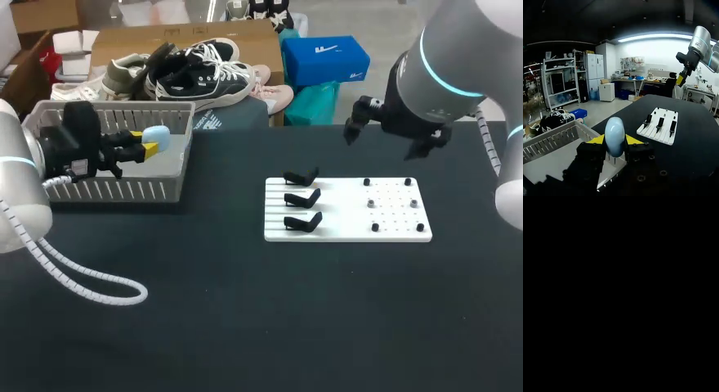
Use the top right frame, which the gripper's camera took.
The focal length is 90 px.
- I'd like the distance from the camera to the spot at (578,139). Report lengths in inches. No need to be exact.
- 11 in
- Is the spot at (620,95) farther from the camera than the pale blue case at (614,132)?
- yes
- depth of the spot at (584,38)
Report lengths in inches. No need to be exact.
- 114 in
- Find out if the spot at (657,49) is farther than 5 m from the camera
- no
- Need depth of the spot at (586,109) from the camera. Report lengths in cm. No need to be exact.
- 239 cm
